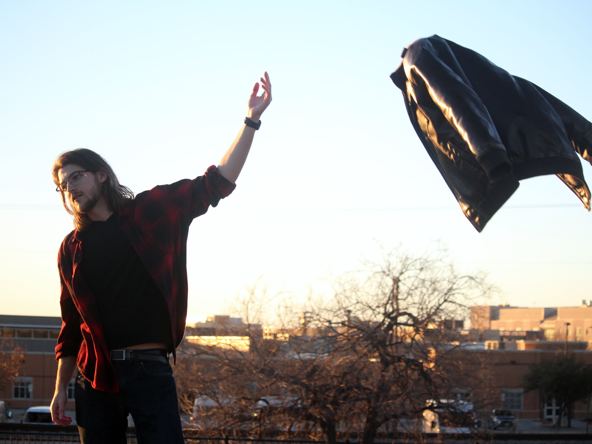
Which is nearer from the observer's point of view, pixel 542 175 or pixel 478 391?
pixel 542 175

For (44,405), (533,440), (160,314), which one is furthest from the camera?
(44,405)

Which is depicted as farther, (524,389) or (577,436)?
(524,389)

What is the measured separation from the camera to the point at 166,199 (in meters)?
2.06

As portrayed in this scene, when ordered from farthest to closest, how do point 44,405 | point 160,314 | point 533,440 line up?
point 44,405 → point 533,440 → point 160,314

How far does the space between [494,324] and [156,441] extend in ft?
264

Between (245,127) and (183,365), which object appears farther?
(183,365)

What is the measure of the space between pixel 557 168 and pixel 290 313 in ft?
47.3

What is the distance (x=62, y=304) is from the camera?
2169mm

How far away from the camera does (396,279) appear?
51.1 ft

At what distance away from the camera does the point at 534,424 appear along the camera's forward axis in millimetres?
38543

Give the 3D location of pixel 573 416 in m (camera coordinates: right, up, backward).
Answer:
(19.43, -13.58, -41.46)

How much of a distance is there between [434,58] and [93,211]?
4.31ft

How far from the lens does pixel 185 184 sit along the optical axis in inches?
81.3

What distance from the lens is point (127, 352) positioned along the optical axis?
1.90 m

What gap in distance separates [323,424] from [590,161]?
1401 cm

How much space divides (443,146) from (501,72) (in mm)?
404

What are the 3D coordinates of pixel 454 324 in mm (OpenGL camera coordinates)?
(4181, -2696, -15673)

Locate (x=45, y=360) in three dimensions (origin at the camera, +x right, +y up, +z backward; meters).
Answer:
(-17.01, -9.42, -40.53)

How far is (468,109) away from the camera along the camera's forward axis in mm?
1900

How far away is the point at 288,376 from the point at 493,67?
45.1ft

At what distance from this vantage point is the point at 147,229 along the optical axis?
1.99m

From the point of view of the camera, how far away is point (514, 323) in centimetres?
7392
